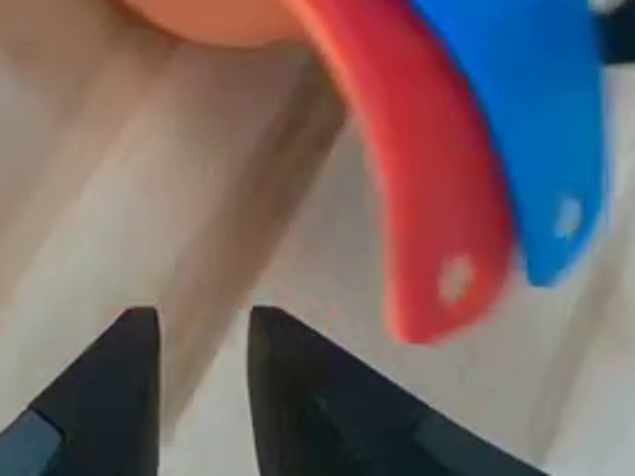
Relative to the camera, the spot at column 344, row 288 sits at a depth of 19.1 centimeters.
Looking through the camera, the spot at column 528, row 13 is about 14.0 centimeters away.
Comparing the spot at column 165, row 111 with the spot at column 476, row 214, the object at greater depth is the spot at column 165, row 111.
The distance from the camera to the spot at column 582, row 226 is 16.1 centimeters.
